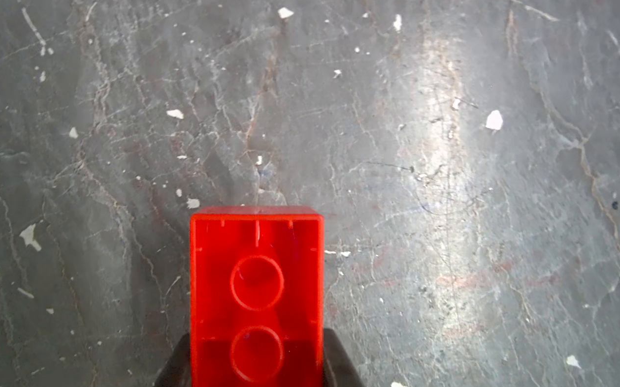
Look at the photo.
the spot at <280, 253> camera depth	9 centimetres
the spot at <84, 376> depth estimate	13 centimetres
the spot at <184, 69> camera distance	13 centimetres
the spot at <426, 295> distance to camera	15 centimetres
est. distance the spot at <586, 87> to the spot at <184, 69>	16 centimetres
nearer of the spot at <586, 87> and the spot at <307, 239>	the spot at <307, 239>
